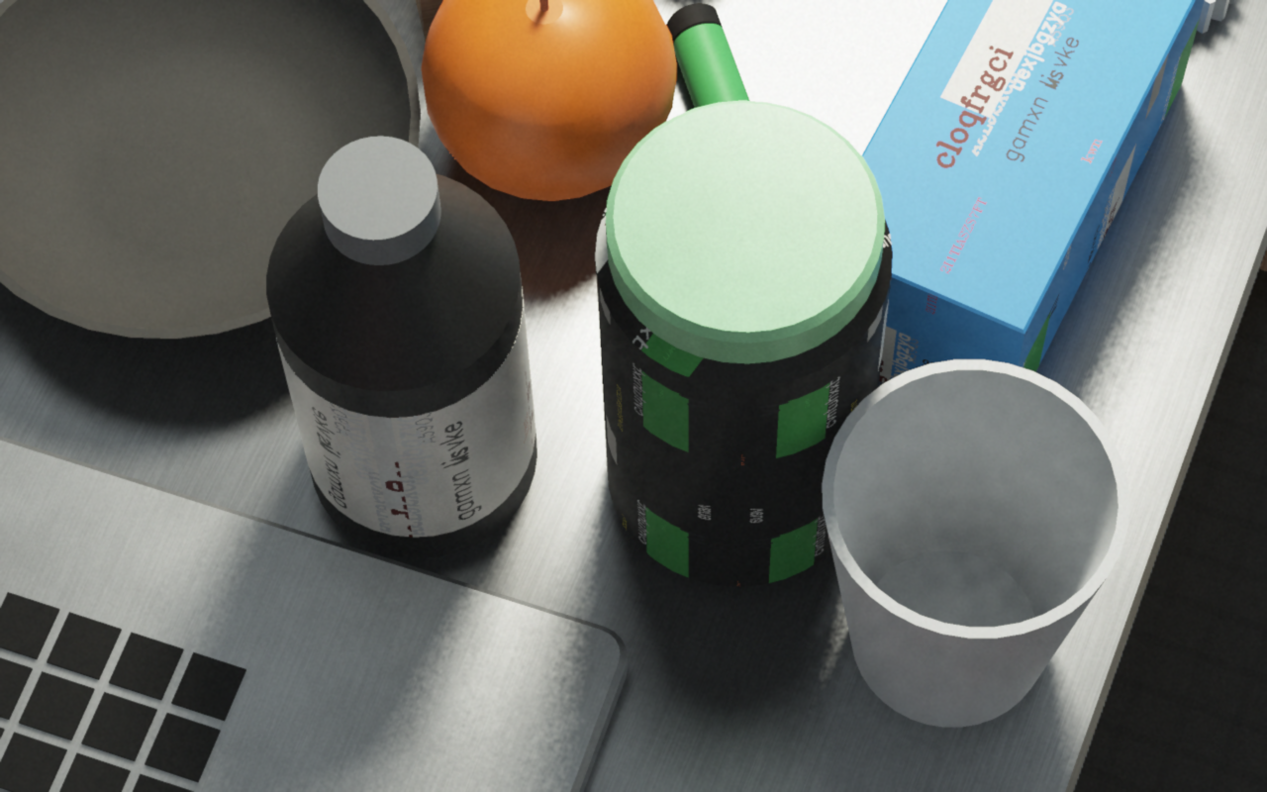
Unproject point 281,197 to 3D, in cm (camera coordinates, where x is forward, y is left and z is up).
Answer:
(95.5, 10.7, 6.0)

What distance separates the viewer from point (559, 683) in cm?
87.3

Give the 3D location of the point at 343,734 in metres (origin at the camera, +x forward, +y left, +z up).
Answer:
(0.868, 0.080, -0.094)

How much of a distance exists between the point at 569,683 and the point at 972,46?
0.217 m

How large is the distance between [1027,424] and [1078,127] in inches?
4.01

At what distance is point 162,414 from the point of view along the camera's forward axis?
3.040ft

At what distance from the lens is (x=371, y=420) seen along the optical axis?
2.707 feet

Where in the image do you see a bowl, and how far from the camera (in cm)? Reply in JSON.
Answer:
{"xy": [178, 148], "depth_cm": 96.3}

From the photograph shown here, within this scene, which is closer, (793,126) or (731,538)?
(793,126)

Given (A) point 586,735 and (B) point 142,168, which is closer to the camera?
(A) point 586,735

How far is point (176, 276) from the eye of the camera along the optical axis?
94.3cm

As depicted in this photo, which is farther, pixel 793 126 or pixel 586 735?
pixel 586 735

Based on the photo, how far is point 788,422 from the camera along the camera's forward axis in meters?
0.802

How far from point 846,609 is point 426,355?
135 millimetres

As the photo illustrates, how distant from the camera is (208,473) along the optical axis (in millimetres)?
918

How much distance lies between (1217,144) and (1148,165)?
2.3cm

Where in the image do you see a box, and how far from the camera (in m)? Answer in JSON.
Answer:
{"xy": [1015, 165], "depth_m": 0.885}

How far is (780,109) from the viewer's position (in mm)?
793

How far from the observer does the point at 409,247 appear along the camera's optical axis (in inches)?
30.86
